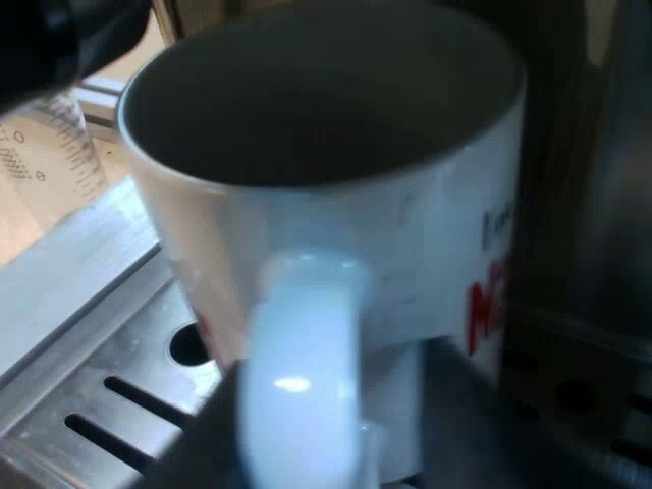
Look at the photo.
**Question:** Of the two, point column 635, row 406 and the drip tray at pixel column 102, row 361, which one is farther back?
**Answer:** The drip tray at pixel column 102, row 361.

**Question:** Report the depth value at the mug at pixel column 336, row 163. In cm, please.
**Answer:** 17.2 cm.

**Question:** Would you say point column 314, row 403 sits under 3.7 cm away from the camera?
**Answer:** No.

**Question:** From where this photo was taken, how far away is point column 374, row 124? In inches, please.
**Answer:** 6.4 in.

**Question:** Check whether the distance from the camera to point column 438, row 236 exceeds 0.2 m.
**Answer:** No.

